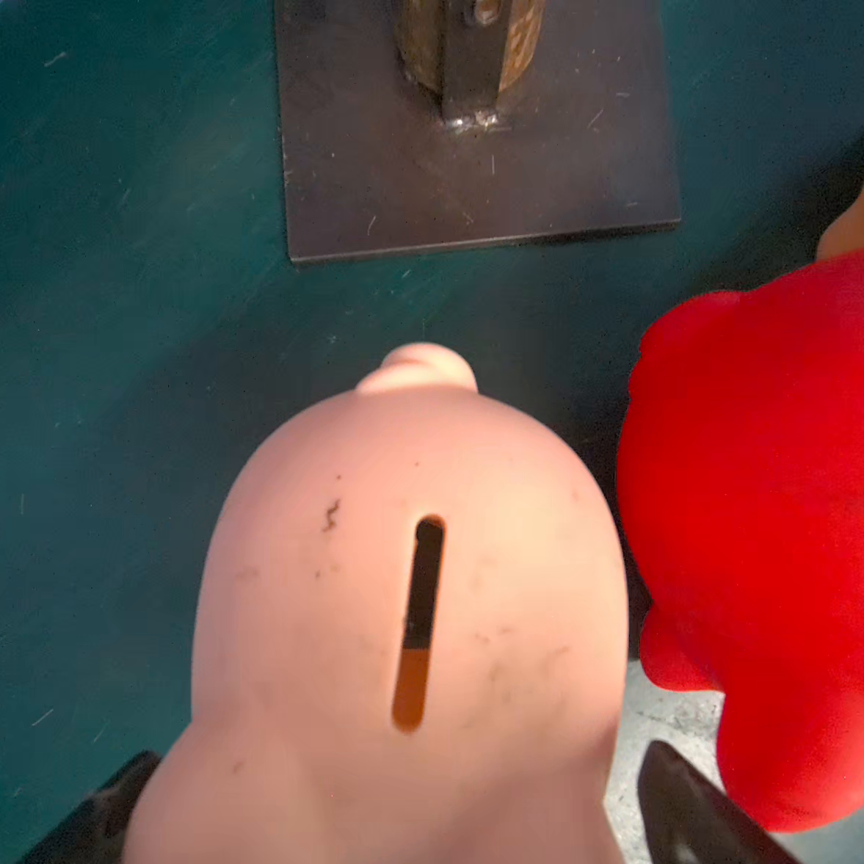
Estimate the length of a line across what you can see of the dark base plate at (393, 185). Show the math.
Physical span: about 14.3 cm
Edge pixels: (282, 131), (668, 107)
Span in the image = sqrt((668 - 282)^2 + (131 - 107)^2) = 387 px
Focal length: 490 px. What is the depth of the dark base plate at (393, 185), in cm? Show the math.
Distance from the camera = focal length * physical span / span in the image = 490 * 14.3 / 387 = 18.1 cm
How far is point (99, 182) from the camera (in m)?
0.192
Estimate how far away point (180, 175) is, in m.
0.190
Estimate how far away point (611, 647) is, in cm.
8.6
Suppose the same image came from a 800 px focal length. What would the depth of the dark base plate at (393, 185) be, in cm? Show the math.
Distance from the camera = focal length * physical span / span in the image = 800 * 14.3 / 387 = 29.6 cm
